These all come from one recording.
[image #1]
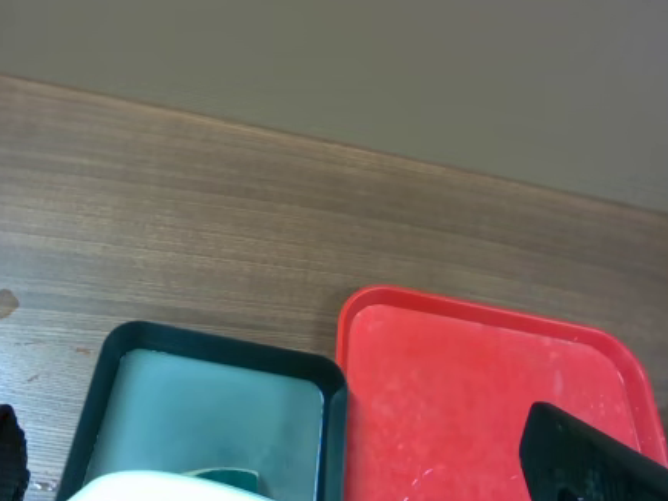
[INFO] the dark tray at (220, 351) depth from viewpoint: 39.1 centimeters.
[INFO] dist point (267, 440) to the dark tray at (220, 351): 7.8 centimeters.
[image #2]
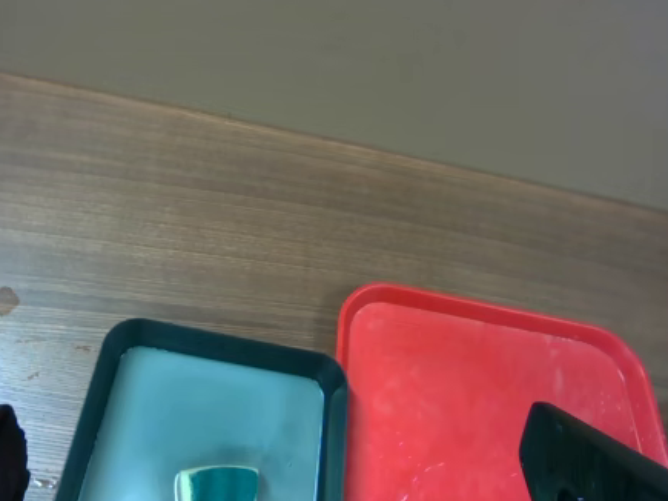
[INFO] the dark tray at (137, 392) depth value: 36.9 centimeters.
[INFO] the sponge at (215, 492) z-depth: 32.5 centimeters.
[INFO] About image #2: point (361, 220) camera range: 52.1 centimeters.
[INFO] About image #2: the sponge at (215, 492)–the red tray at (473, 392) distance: 24.0 centimeters.
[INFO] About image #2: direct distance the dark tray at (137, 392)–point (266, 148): 28.7 centimeters.
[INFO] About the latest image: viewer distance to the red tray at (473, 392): 45.2 centimeters.
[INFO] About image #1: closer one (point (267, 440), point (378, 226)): Point (267, 440).
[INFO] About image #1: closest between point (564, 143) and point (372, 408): Point (372, 408).
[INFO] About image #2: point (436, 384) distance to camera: 44.6 centimeters.
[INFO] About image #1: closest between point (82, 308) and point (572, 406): Point (82, 308).
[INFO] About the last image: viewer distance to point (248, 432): 37.9 centimeters.
